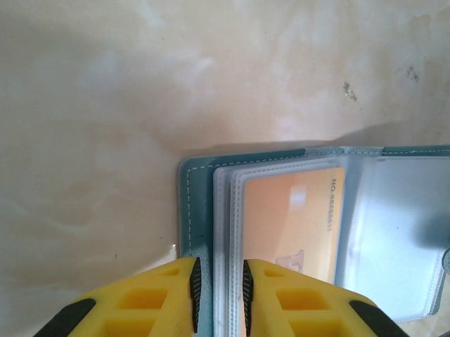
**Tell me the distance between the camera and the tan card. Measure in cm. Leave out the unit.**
11.1

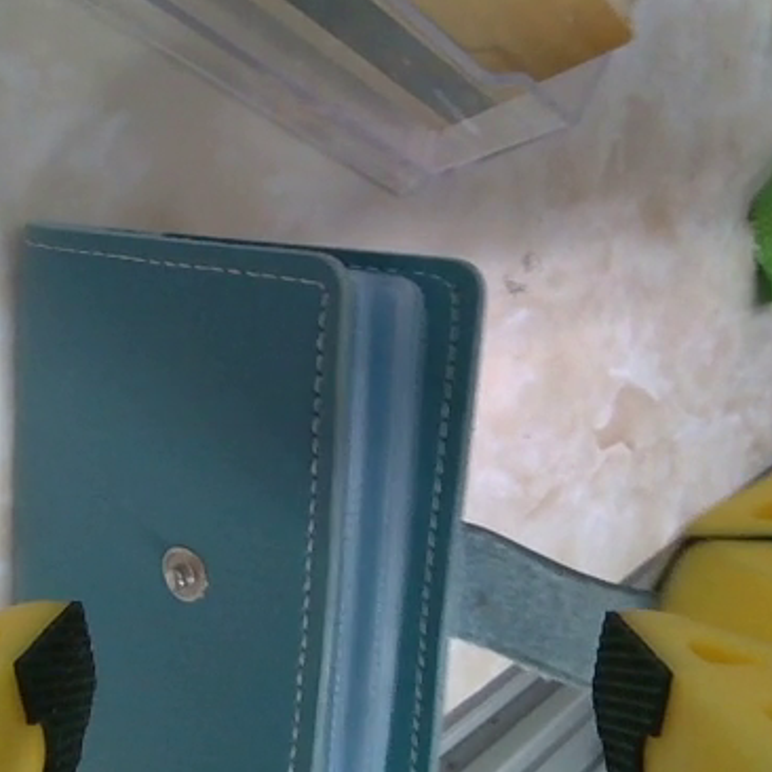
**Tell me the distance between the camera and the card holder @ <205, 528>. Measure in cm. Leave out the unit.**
12.9

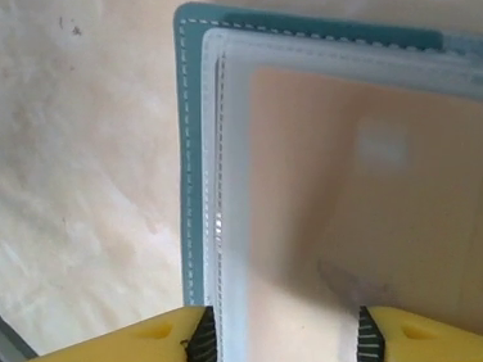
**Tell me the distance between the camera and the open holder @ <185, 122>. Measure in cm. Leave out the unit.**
11.5

